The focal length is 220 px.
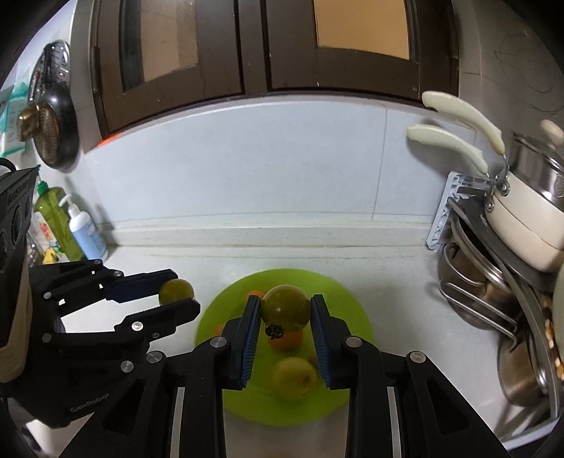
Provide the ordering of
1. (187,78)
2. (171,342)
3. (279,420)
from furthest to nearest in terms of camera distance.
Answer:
1. (187,78)
2. (171,342)
3. (279,420)

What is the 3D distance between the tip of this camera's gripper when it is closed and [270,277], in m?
0.19

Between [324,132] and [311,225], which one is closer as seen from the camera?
[324,132]

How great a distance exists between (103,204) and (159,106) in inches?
10.44

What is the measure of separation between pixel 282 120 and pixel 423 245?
0.35 metres

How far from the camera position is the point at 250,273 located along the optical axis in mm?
352

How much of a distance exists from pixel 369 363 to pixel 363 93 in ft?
1.23

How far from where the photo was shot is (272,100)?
264 millimetres

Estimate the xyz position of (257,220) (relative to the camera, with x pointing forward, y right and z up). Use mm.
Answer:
(380, -48, 38)

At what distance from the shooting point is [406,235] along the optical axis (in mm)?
364

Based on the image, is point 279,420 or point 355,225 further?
point 355,225

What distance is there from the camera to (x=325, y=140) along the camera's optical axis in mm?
285

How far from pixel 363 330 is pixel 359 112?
0.29 m

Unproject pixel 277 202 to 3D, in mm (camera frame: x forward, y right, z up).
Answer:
(359, -13, 66)

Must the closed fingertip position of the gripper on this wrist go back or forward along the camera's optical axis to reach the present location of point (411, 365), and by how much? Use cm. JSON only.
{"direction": "back", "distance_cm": 7.1}

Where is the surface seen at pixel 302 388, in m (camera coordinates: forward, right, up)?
(0.170, 0.016, -0.138)

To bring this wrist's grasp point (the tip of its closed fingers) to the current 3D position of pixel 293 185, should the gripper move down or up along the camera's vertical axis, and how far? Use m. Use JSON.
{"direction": "up", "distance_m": 0.126}

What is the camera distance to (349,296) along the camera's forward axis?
281 mm

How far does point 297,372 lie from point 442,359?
0.21 meters

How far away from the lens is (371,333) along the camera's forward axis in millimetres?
234

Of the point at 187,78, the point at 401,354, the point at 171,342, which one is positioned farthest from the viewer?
the point at 187,78

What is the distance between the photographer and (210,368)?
63 millimetres

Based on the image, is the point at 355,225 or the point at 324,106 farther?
the point at 355,225

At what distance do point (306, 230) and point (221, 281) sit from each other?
169mm

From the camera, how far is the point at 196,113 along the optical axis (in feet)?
0.88

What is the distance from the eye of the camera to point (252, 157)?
0.31 metres

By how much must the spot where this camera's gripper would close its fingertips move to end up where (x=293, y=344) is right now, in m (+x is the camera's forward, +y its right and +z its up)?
(0.098, 0.009, -0.081)
